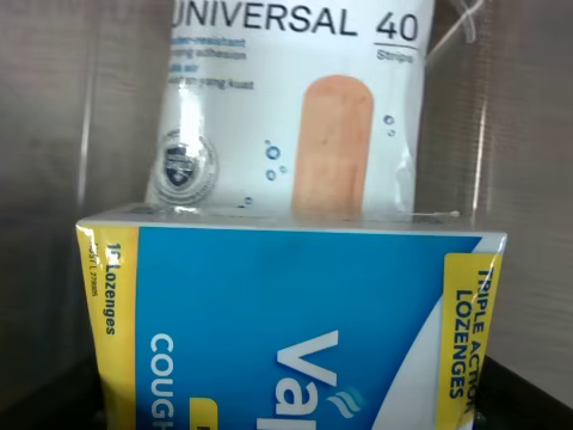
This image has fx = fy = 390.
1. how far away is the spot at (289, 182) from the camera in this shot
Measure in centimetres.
Approximately 11.1cm.
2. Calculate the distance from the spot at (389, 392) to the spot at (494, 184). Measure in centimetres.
The distance is about 11.2cm.
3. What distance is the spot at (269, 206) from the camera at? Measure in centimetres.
Close to 11.2cm.
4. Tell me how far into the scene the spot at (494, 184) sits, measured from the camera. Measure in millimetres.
Its depth is about 151mm.
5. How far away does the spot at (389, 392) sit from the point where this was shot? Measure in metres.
0.070m from the camera.
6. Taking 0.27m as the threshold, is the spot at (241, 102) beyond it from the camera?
no
